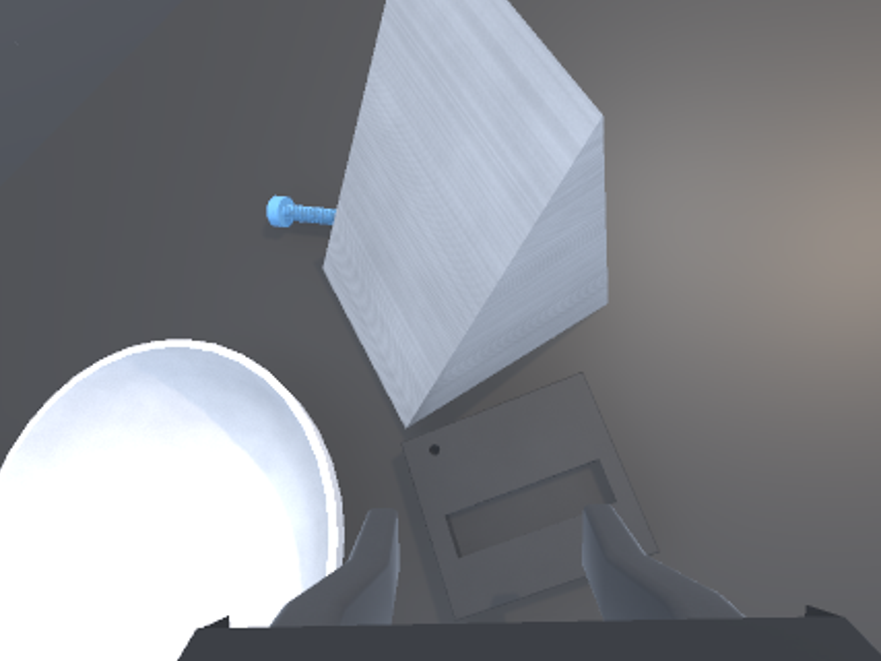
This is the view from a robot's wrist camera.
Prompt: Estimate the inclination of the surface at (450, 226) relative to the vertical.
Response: Approximately 38°

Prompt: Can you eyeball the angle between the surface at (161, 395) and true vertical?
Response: Approximately 33°

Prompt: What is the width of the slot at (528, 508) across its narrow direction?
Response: Approximately 0.7 inches

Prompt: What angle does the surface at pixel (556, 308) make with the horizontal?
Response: Approximately 90°

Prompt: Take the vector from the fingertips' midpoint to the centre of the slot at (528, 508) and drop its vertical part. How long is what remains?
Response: Approximately 0.3 inches

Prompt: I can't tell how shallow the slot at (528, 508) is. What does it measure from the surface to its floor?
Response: Approximately 0.3 inches

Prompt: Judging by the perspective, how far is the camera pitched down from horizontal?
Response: Approximately 68°

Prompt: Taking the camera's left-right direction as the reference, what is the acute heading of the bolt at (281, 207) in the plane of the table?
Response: Approximately 13°

